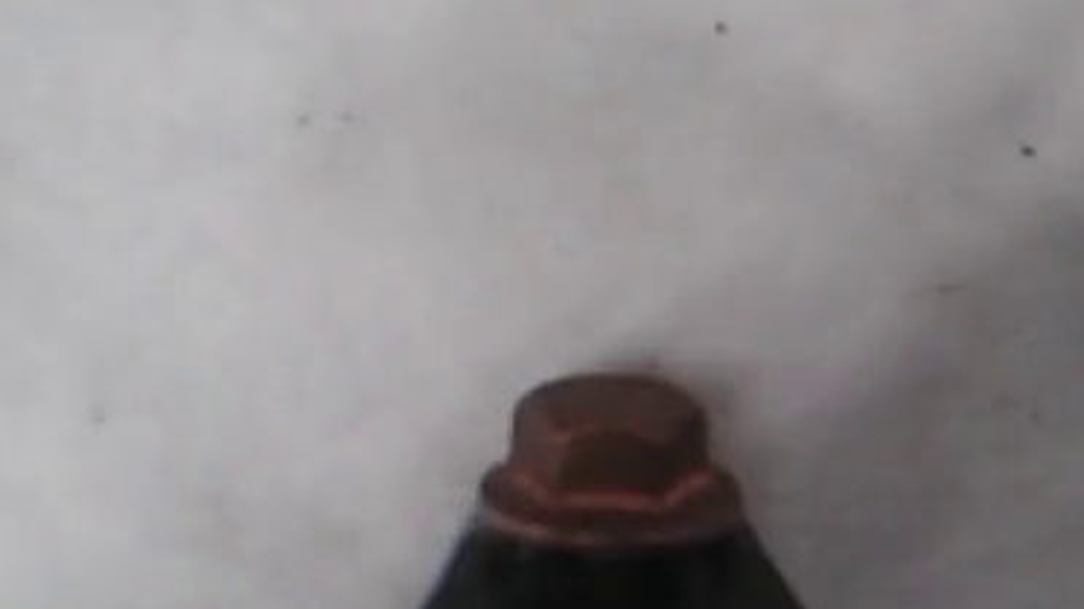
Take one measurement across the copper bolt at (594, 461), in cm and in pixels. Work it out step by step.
Real span ≈ 1.8 cm
Endpoints: (502, 461), (718, 461)
Span in the image = 718 − 502 = 216 px
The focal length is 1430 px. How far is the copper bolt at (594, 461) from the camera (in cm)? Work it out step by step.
Depth = focal length × real span / span in the image = 1430 × 1.8 / 216 = 11.9 cm
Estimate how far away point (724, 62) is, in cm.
12.4
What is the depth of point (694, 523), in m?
0.110
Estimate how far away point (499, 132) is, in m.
0.125
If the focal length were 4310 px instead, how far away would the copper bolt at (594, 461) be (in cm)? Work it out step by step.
Depth = focal length × real span / span in the image = 4310 × 1.8 / 216 = 35.9 cm
